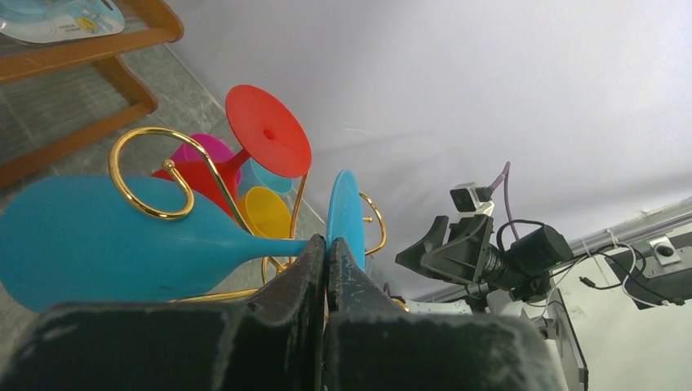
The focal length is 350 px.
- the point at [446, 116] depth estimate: 74 centimetres
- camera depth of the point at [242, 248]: 17 centimetres
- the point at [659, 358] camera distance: 124 centimetres
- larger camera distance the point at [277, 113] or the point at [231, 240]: the point at [277, 113]
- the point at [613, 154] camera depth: 71 centimetres
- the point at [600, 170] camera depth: 74 centimetres
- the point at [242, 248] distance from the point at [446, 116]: 66 centimetres
